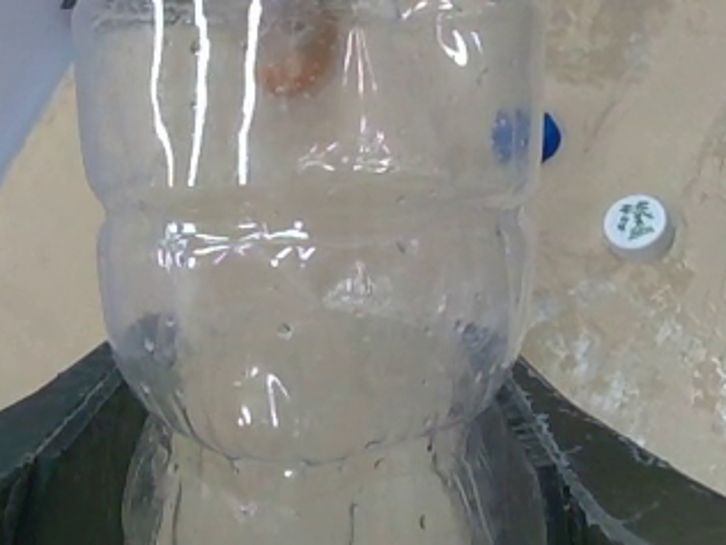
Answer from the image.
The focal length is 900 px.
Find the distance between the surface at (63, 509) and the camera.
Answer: 0.097 m
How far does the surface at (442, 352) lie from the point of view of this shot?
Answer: 0.094 m
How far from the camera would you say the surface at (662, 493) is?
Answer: 0.084 m
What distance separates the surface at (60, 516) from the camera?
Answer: 0.097 m
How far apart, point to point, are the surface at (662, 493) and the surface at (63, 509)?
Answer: 0.061 m
